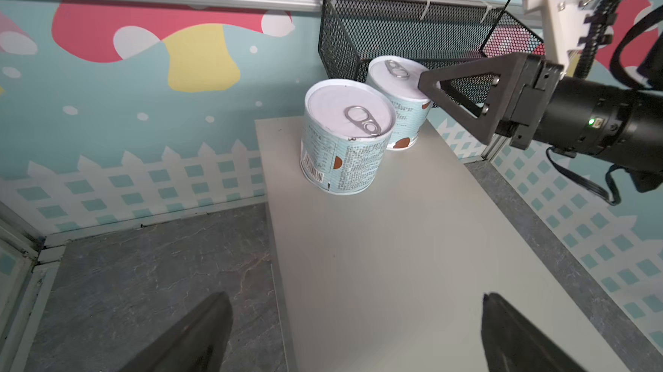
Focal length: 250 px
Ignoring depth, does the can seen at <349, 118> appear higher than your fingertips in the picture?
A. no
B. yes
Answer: B
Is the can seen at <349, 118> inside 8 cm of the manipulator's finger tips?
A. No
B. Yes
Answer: A
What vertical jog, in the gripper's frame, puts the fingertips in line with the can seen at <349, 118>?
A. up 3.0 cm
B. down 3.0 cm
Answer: A
